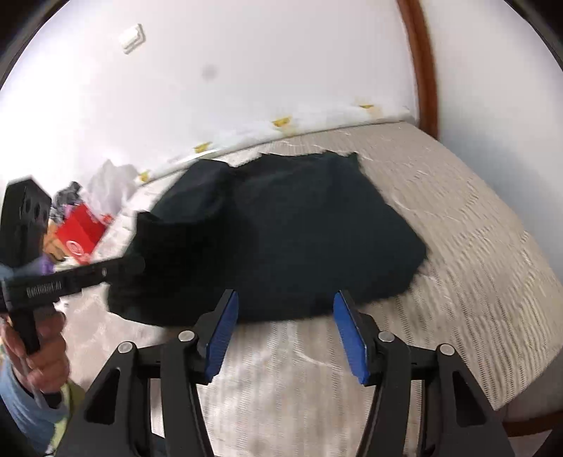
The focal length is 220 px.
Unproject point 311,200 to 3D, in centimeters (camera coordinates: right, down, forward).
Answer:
(3.4, -5.0, 27.0)

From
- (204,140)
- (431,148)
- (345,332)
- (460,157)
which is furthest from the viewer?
(204,140)

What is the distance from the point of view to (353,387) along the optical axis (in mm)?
128

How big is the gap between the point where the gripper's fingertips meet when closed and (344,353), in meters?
0.073

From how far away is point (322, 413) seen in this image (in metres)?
0.119

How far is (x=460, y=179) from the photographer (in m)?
0.258

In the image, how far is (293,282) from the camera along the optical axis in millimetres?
200

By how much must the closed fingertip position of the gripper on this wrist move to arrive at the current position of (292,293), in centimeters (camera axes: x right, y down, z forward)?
(0.6, 1.3, 6.5)

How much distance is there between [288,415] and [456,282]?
188mm

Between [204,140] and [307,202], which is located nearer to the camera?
[307,202]

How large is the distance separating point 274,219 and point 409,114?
523mm

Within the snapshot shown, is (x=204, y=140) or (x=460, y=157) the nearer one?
(x=460, y=157)

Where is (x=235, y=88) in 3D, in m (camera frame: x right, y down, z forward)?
(-0.140, -0.424, 0.489)

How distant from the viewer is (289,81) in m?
0.477

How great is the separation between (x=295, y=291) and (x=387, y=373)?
0.141 m

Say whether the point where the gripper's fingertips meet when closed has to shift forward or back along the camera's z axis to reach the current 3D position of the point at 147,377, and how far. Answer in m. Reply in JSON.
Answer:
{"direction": "back", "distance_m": 0.072}

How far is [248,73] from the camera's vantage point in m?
0.461

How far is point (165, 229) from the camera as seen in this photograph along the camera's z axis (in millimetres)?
190

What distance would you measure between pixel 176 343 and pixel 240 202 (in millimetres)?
255

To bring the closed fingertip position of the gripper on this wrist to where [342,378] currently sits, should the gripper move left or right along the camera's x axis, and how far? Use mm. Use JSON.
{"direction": "right", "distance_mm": 42}

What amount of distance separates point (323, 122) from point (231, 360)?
21.83 inches

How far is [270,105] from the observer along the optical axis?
0.526 metres

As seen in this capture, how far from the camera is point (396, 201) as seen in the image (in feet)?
0.850

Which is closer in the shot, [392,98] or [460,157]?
[460,157]

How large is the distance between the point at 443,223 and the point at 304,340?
20.9 cm

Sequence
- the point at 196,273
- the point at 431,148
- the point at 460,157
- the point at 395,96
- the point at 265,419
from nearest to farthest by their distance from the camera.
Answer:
the point at 265,419 → the point at 196,273 → the point at 431,148 → the point at 460,157 → the point at 395,96

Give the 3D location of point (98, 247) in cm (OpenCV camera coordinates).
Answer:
(-50.7, 2.1, 42.7)
